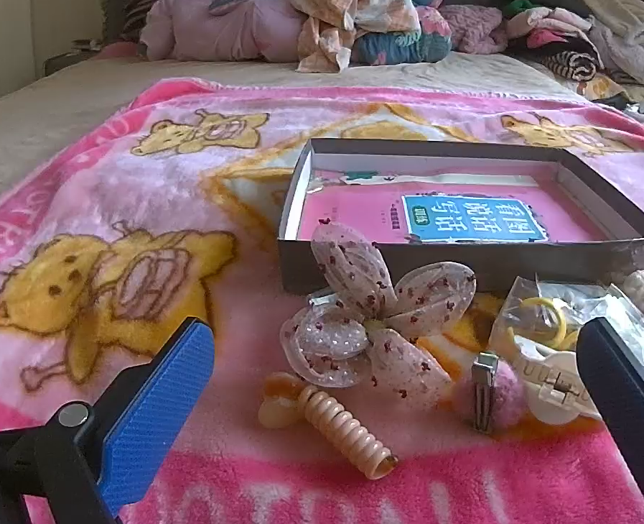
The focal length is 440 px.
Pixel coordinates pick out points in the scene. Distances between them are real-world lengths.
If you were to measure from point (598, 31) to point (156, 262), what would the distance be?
6.224ft

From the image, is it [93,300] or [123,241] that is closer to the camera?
[93,300]

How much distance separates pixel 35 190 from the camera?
45.1 centimetres

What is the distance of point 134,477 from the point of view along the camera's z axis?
76mm

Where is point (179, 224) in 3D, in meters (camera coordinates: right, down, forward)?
(-0.130, -0.031, 0.388)

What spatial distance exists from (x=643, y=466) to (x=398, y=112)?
701mm

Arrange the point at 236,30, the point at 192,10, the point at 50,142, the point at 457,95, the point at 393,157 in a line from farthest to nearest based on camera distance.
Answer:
the point at 192,10 → the point at 236,30 → the point at 457,95 → the point at 50,142 → the point at 393,157

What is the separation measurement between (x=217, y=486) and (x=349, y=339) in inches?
4.02

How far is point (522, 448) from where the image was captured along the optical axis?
7.72 inches

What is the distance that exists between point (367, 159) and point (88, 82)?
3.873 feet

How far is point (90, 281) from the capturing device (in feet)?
1.018

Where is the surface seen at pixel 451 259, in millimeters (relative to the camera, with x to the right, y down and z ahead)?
(83, -1, 278)

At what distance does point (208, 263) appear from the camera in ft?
1.092

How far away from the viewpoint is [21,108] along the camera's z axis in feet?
3.140

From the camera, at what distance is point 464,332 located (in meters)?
0.269

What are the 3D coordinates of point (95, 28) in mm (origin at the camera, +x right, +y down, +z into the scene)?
(-1419, -1308, 2131)

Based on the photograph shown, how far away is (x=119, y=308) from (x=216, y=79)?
38.48 inches

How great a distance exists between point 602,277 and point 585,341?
23.3cm

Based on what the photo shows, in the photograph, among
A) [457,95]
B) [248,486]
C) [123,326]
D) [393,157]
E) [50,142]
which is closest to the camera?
[248,486]

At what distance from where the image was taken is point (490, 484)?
18.4 cm

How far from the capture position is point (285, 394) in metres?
0.220

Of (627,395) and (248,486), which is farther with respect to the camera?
(248,486)

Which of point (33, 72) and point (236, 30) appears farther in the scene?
point (33, 72)
